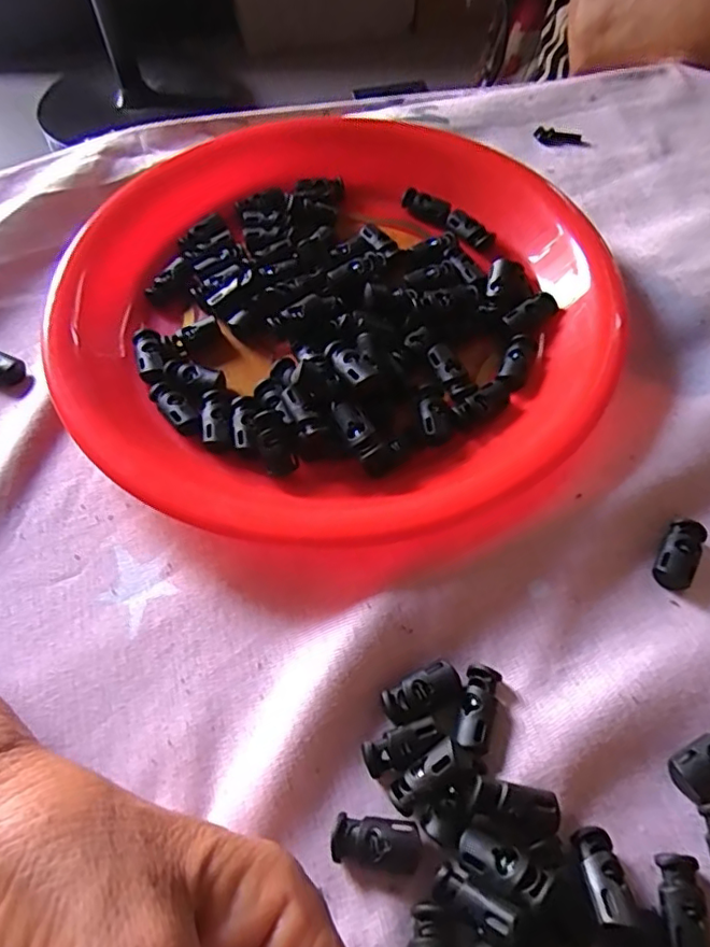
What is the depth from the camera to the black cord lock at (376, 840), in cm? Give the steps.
Edge pixels: (330, 839), (422, 849)
Actual span across the view ≈ 2.9 cm
Span in the image = √((422 − 330)² + (849 − 839)²) = 93 px
Focal length ≈ 600 px
Distance = focal length × actual span ÷ span in the image = 600 × 2.9 ÷ 93 = 18.7 cm
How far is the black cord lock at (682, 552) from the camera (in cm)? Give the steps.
Edge pixels: (691, 519), (667, 591)
Actual span across the view ≈ 2.9 cm
Span in the image = √((691 − 667)² + (591 − 519)²) = 76 px
Distance = focal length × actual span ÷ span in the image = 600 × 2.9 ÷ 76 = 22.9 cm
